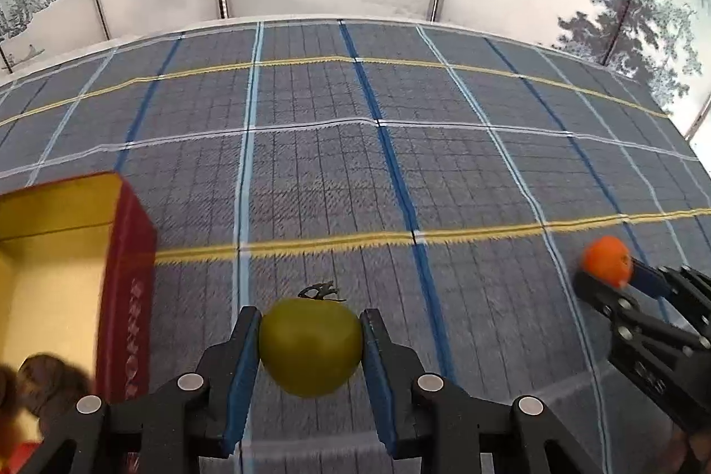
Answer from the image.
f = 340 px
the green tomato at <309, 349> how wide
The physical width of the green tomato at <309, 349> comes out to 34 mm.

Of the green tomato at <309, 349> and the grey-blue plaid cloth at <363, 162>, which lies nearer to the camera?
In the comparison between the green tomato at <309, 349> and the grey-blue plaid cloth at <363, 162>, the closer to the camera is the green tomato.

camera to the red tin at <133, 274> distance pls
The z-distance from the camera to the red tin at <133, 274> is 157 mm.

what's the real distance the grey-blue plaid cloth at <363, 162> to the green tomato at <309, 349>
distance from the grey-blue plaid cloth at <363, 162> to the green tomato at <309, 349> is roughly 162 mm

